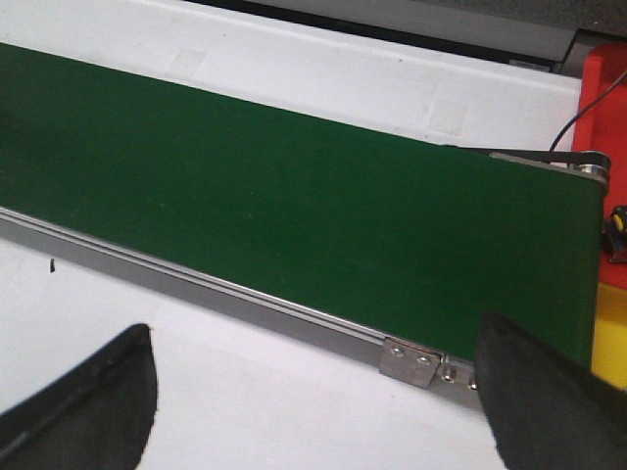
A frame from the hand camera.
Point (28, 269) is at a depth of 15.6 in.
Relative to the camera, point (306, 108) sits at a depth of 18.6 in.
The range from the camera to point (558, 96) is 18.1 in.
